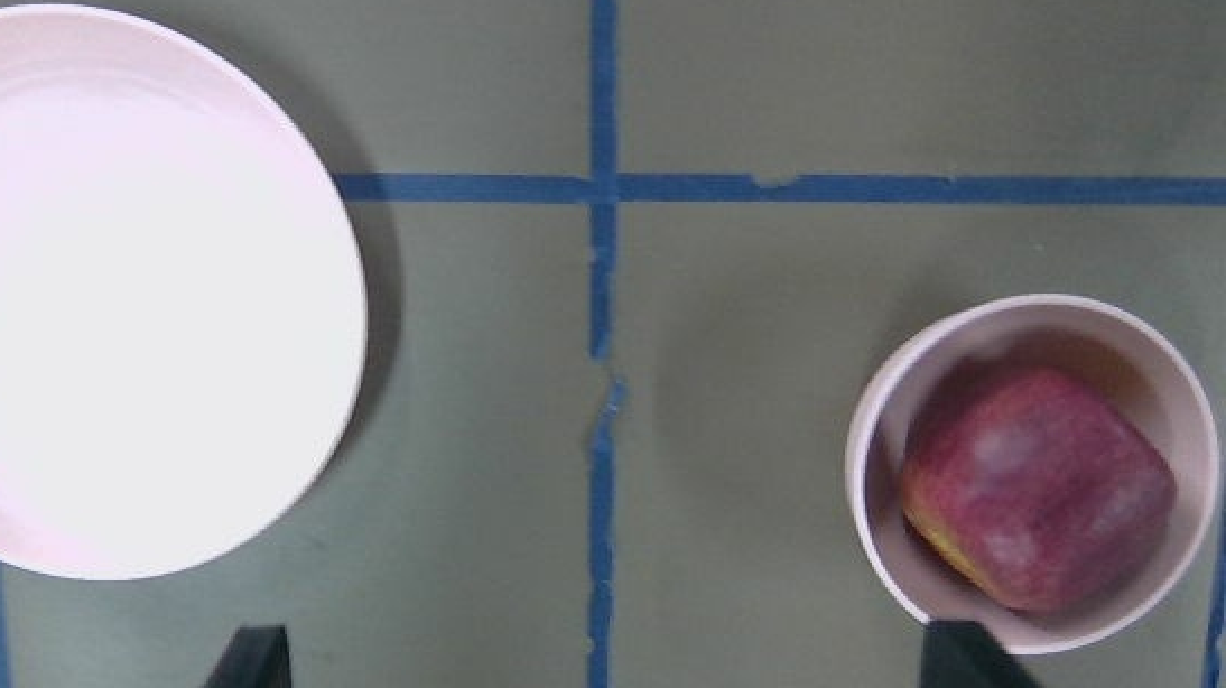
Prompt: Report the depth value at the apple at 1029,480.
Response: The apple at 1029,480 sits about 33.4 cm away.

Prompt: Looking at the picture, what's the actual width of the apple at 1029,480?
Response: The apple at 1029,480: about 8.6 cm.

